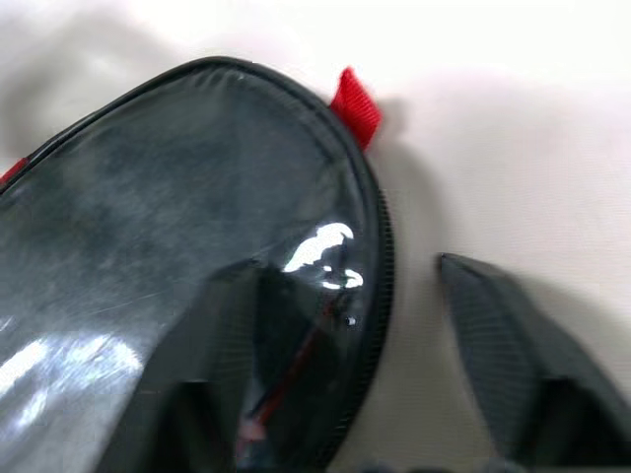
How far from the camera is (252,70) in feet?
0.440

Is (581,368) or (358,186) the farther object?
(358,186)

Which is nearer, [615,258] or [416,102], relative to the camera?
[615,258]

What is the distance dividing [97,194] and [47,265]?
0.097ft

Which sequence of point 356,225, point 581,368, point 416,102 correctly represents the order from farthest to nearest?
point 416,102 > point 356,225 > point 581,368

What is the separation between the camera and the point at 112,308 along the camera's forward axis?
115mm

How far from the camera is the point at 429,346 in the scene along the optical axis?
99 millimetres

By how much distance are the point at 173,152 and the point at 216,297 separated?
76mm

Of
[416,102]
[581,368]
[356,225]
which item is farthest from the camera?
[416,102]

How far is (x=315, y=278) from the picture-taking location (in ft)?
0.314

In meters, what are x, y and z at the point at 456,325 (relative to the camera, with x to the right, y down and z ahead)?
(0.033, 0.020, 0.086)

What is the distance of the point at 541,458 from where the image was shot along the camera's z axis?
2.61 inches

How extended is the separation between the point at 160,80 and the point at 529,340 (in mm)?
156

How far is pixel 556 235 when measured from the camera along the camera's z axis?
105mm

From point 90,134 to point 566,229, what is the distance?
17.7 cm

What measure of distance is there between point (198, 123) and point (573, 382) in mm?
127

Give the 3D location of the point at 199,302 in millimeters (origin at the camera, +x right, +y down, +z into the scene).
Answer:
(-21, 13, 76)

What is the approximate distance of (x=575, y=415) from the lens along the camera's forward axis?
61mm

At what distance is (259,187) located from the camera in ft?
0.374

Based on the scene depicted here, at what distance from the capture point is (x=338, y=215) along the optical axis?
0.100 metres

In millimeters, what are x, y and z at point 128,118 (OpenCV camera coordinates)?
(-73, -47, 156)

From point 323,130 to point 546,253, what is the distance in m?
0.070

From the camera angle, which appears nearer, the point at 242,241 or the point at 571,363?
the point at 571,363
